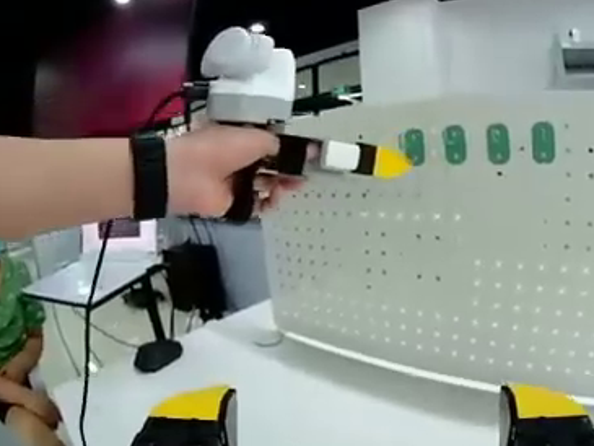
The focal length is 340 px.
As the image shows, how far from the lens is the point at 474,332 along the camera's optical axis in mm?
368

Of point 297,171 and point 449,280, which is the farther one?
point 449,280

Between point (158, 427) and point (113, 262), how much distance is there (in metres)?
0.873

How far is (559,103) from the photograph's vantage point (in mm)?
260

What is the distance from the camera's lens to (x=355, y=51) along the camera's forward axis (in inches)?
142.84

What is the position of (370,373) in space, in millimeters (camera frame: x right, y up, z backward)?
(100, -220, -459)

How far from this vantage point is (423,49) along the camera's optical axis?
7.763ft

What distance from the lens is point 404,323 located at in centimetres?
43.7

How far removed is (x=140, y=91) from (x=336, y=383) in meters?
0.687

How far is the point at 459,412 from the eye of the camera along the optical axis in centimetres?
33.4

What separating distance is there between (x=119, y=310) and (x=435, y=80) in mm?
3414

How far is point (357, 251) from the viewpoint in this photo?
0.472 metres

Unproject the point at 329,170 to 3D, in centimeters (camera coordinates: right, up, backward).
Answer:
(2.7, 4.4, -28.4)

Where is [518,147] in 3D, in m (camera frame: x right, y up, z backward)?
(0.228, 0.083, -0.301)

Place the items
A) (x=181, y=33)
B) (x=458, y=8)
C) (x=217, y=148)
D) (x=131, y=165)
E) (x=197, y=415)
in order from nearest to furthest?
(x=197, y=415)
(x=131, y=165)
(x=217, y=148)
(x=181, y=33)
(x=458, y=8)

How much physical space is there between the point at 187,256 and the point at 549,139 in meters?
2.626

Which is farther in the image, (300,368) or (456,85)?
(456,85)

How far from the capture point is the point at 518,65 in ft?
6.789

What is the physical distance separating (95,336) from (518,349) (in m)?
2.941

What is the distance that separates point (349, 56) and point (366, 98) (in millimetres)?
1262

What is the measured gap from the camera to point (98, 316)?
9.171ft

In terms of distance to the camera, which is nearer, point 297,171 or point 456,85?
point 297,171

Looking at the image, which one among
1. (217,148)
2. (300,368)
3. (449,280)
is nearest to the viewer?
(217,148)
